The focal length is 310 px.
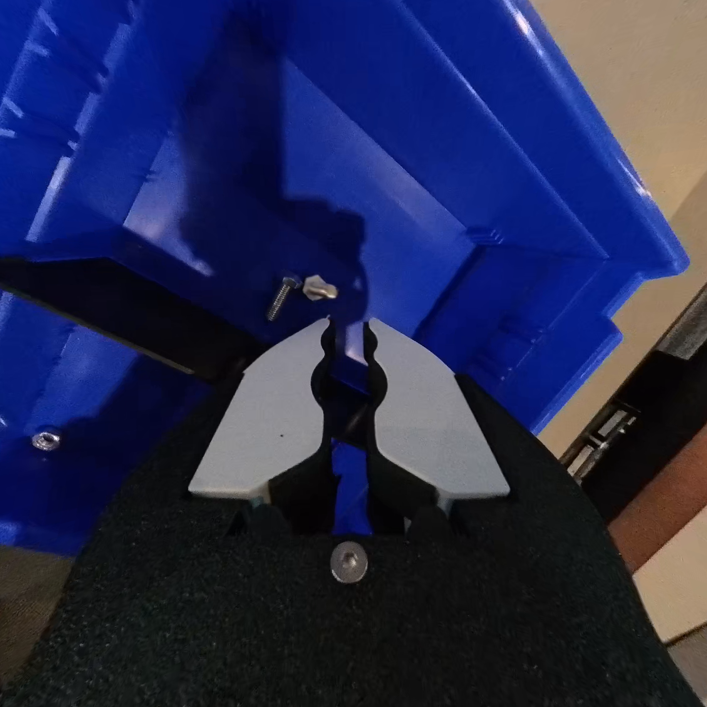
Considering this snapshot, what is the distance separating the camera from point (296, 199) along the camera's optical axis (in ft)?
0.56

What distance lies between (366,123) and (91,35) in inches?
4.38

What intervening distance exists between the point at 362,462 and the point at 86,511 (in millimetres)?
178

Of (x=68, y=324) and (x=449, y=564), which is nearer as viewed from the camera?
(x=449, y=564)

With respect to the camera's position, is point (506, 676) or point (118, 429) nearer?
point (506, 676)

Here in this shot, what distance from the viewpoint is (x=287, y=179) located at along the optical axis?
0.17 metres

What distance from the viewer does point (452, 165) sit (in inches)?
5.78

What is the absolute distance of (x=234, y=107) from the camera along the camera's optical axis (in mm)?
149

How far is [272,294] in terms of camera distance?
0.19 meters

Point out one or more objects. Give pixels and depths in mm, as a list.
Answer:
- nut (46, 439): 189 mm
- black divider (99, 311): 114 mm
- small silver bolt (278, 299): 181 mm

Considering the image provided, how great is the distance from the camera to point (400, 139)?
152mm

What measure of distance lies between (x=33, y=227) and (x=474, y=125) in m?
0.17

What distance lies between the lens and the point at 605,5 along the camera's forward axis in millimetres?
170

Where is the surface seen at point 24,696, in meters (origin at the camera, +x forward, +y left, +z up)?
(0.040, 0.042, -0.044)

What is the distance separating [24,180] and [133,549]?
0.12m

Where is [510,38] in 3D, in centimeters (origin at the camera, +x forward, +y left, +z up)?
(8.2, -4.2, 8.5)

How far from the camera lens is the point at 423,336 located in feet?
0.73

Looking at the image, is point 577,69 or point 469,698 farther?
point 577,69
